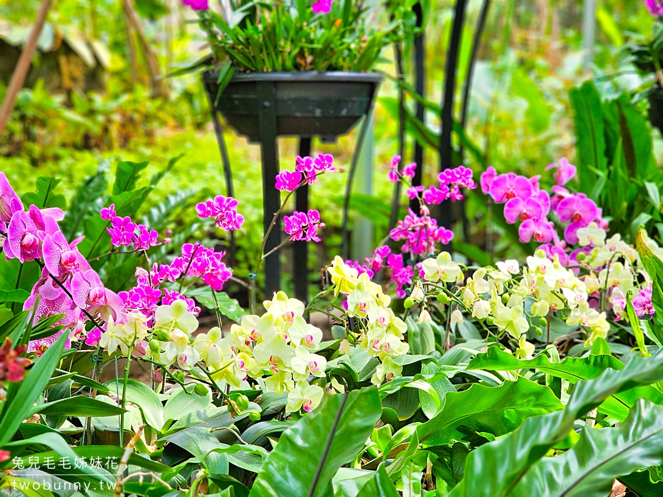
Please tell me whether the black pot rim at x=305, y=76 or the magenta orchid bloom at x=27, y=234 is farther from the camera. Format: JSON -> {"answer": "black pot rim"}
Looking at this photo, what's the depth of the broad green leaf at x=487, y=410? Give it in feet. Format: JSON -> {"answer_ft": 4.6}
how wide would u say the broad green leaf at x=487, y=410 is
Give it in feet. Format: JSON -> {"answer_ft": 0.3}
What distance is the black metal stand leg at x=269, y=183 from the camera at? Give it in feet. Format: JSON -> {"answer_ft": 6.3}
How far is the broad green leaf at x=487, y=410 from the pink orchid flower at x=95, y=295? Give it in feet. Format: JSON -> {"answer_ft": 2.0}
